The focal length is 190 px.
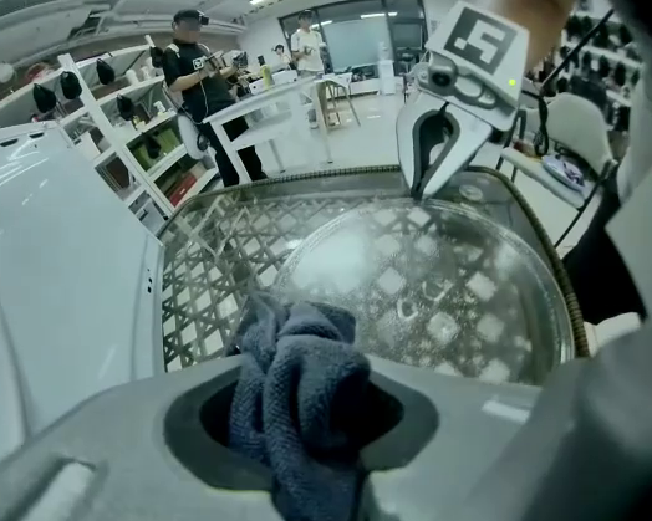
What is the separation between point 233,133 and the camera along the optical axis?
1014mm

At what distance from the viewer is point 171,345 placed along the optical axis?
16.4 centimetres

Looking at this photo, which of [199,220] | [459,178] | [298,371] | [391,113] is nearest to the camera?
[298,371]

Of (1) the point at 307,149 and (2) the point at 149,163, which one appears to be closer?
(1) the point at 307,149

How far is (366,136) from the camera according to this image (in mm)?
2005

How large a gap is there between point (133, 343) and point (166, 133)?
2553 millimetres

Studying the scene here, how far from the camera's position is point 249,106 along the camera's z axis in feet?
2.493

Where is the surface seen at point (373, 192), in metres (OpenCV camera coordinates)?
(0.069, -0.097, 0.257)

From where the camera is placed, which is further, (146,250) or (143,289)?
(146,250)

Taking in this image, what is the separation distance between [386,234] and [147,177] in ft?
6.491

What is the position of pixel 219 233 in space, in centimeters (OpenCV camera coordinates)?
(-17.1, -4.5, 27.1)

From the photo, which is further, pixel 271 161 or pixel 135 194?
pixel 271 161

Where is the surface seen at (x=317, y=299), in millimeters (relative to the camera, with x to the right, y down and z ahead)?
(-7, 35, 167)

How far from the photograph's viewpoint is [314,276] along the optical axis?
0.593ft

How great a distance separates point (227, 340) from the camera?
6.39 inches

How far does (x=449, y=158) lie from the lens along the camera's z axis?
16.1 cm

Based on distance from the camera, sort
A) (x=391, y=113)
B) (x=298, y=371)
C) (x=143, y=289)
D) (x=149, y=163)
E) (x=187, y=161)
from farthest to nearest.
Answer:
1. (x=391, y=113)
2. (x=187, y=161)
3. (x=149, y=163)
4. (x=143, y=289)
5. (x=298, y=371)

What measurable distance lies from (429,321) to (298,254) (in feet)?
0.449

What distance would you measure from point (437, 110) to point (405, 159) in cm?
6.6

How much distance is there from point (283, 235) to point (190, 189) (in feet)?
7.638

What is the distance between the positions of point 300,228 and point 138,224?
22.4 cm

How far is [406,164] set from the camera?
18.5 cm

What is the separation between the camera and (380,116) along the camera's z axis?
236.6cm
